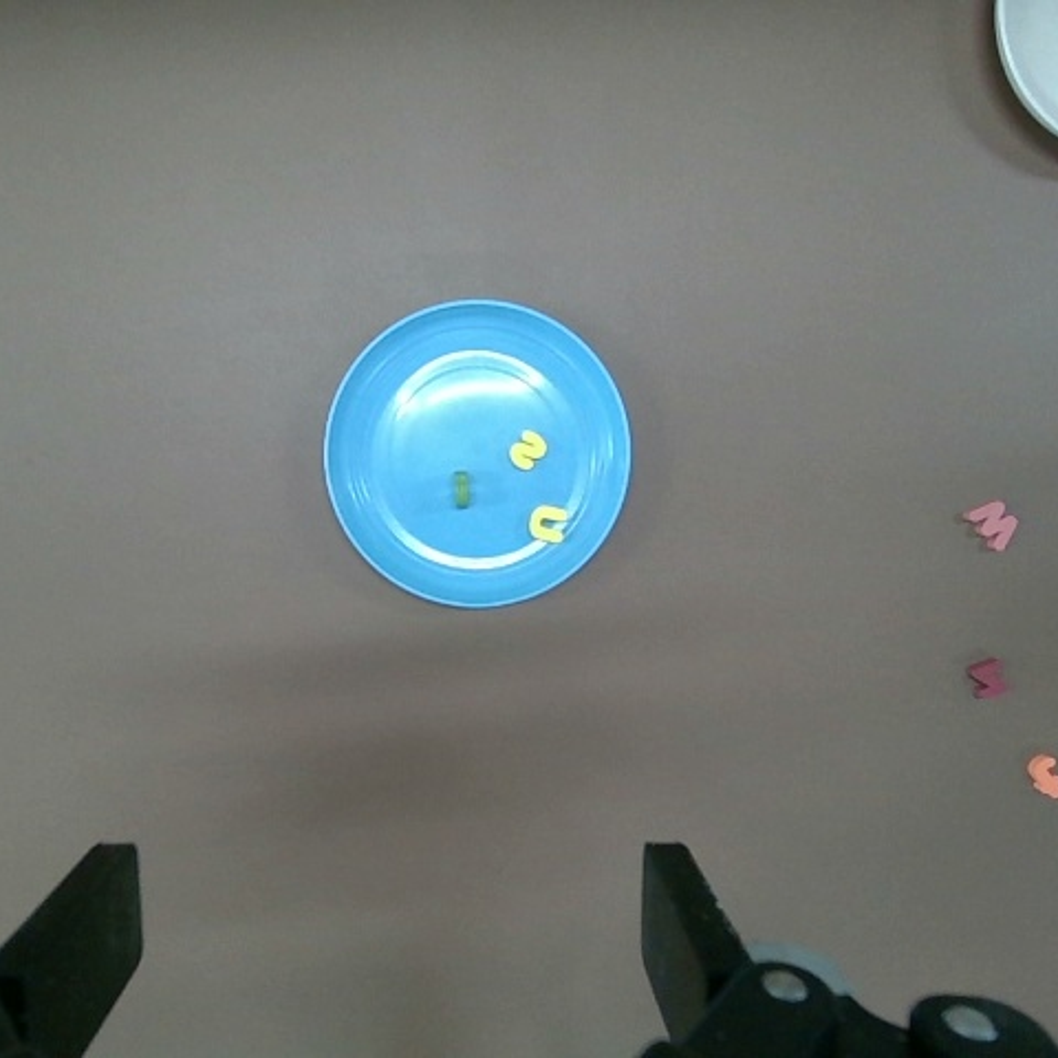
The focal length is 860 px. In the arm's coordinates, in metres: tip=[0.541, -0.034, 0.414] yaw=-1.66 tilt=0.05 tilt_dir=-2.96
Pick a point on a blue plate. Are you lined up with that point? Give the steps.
Blue plate: pixel (397, 395)
Where the gripper would land: (424, 547)
Offset right in the image ≈ -0.016 m
Offset up in the image ≈ 0.101 m
Image right, in the arm's axes = (cos(yaw), sin(yaw)) = (cos(-1.66), sin(-1.66)) = (-0.089, -0.996)
Image up, in the arm's axes = (-sin(yaw), cos(yaw)) = (0.996, -0.089)
Move = offset right · image right + offset up · image up = -0.016 · (-0.089, -0.996) + 0.101 · (0.996, -0.089) = (0.102, 0.007) m
New position = tip + move = (0.541, -0.034) + (0.102, 0.007) = (0.643, -0.027) m
Length of the move = √(0.102² + 0.007²) = 0.102 m
Lined up (within 0.02 m)? 0.102 ≥ 0.02, so no
